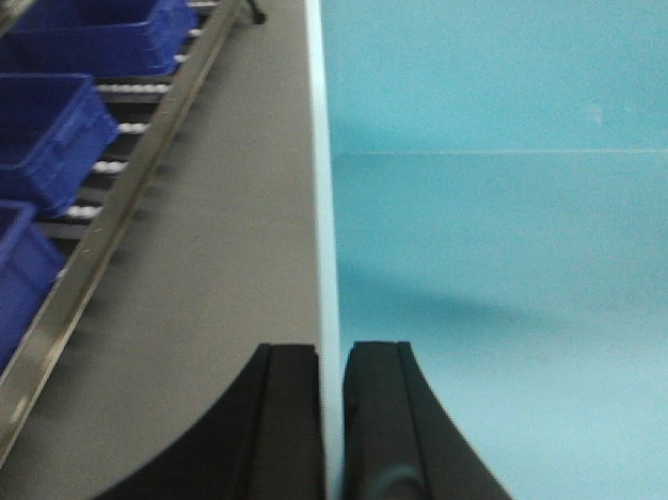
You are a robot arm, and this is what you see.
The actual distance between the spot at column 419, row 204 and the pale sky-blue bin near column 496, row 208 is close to 3.3 cm.
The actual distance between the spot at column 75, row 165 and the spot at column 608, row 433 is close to 130.1 cm.
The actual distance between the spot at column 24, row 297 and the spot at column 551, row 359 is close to 109.0 cm.
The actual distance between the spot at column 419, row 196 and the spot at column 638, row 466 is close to 13.1 cm.
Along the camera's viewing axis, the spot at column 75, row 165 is 125.1 cm out.
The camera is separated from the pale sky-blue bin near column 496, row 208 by 22.8 cm.
